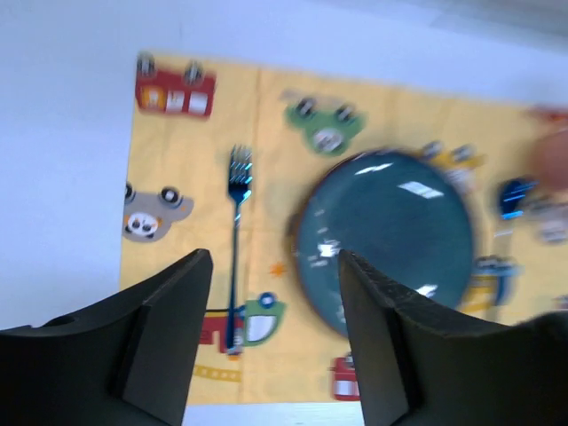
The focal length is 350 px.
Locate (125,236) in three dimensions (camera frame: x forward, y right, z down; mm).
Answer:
(354, -165, 19)

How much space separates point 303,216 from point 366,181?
3.23 inches

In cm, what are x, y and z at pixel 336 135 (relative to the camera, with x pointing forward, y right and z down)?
(38.8, 5.6, -9.2)

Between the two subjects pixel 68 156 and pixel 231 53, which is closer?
pixel 68 156

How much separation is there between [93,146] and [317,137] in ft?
0.76

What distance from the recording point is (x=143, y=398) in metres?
0.08

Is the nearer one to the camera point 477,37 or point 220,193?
point 220,193

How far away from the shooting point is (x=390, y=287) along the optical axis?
9.8 centimetres

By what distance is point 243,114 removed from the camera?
1.222 ft

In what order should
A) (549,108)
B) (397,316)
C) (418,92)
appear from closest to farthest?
(397,316) < (418,92) < (549,108)

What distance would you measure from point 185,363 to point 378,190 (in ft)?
1.03

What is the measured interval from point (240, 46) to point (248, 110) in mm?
70

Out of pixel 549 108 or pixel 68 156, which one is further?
pixel 549 108

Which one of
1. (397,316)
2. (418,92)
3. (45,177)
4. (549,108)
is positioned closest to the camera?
(397,316)

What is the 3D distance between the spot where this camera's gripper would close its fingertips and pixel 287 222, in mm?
230

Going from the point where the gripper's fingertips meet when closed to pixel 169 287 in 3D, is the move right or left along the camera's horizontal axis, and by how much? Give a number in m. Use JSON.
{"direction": "left", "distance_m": 0.028}

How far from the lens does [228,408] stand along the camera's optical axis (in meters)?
0.37

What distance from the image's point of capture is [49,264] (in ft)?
1.12

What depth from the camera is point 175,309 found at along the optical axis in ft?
0.34

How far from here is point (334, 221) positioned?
378mm

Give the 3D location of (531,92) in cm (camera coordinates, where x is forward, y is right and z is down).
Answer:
(43.0, 30.7, -15.7)

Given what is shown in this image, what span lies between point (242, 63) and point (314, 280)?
0.24 meters

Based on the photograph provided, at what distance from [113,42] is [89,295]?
0.853ft

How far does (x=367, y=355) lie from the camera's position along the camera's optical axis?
9.9cm

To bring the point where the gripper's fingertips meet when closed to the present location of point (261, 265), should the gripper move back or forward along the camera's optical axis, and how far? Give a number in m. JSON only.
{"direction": "forward", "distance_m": 0.226}

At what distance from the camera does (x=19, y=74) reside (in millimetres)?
339

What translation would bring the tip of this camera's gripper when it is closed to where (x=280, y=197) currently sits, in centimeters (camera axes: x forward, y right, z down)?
(22.9, 0.0, -3.8)
